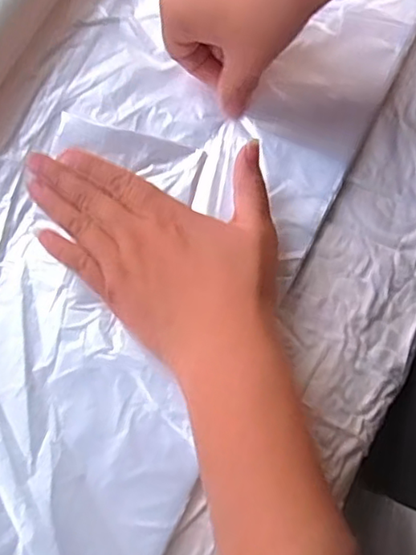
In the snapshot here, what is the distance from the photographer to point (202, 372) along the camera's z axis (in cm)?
29.1

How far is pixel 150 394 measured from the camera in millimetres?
331

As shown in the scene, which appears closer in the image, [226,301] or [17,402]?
[226,301]

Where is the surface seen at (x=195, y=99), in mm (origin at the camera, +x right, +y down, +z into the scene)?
(-7, -108, 351)

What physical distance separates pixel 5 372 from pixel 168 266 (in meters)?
0.11

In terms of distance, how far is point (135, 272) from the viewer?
31.4 centimetres

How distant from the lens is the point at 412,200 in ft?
1.13

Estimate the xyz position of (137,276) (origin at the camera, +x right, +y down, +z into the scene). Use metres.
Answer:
(-0.037, -0.002, 0.314)

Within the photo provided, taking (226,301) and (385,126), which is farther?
(385,126)

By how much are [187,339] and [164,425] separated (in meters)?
0.06

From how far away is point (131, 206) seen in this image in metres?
0.32

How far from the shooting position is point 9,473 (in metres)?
0.33

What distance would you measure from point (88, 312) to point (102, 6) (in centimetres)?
18.6

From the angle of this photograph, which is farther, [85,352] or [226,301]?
[85,352]

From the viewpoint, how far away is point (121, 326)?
1.101ft

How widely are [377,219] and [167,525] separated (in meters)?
0.20

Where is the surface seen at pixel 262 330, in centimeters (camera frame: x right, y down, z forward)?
(2.6, 2.4, 29.5)

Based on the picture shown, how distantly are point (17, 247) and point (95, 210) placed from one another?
0.05 metres

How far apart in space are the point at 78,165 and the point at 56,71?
67mm

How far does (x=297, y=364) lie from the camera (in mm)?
337

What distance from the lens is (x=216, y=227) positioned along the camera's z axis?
316mm
